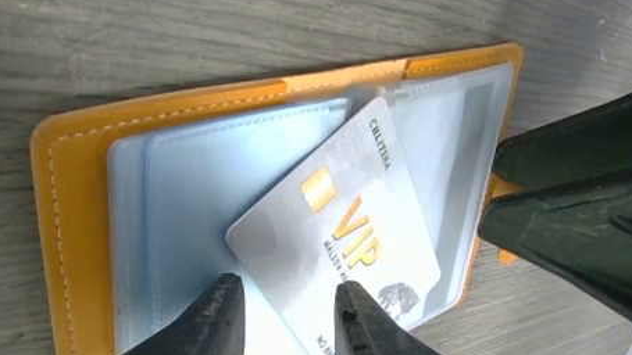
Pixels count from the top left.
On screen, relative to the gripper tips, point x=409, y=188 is higher.
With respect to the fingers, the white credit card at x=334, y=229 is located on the right.
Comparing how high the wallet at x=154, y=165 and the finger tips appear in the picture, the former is higher.
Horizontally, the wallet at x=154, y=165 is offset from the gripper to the left.
